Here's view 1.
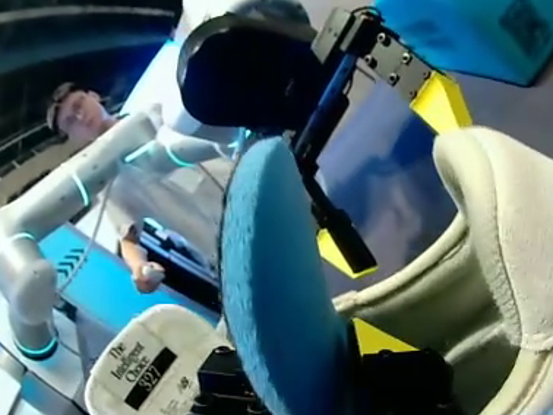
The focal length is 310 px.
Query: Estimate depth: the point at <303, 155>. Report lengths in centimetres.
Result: 21.2 centimetres
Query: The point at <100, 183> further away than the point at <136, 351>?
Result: Yes
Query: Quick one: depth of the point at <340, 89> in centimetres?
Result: 17.6 centimetres
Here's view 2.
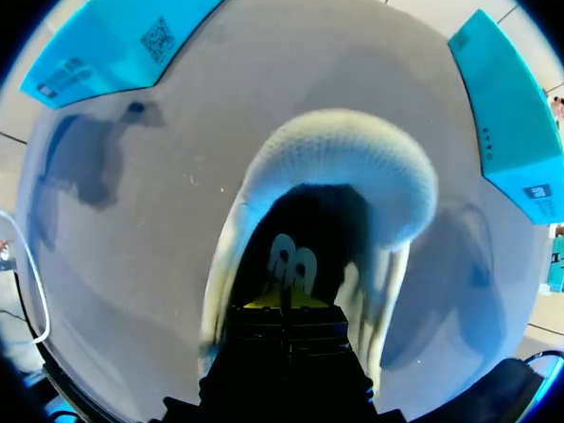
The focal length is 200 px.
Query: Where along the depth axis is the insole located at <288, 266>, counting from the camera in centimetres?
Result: 11.4 centimetres
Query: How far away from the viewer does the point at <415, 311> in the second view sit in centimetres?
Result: 14.8 centimetres
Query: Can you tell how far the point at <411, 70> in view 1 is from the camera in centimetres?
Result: 11.6 centimetres
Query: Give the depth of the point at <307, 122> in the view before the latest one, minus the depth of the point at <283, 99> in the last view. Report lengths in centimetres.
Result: 4.4 centimetres
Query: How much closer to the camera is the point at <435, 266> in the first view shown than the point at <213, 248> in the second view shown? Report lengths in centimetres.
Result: 5.2 centimetres
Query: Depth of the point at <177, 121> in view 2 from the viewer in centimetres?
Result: 15.1 centimetres
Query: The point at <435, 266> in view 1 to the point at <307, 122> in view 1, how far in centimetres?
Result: 13.4 centimetres
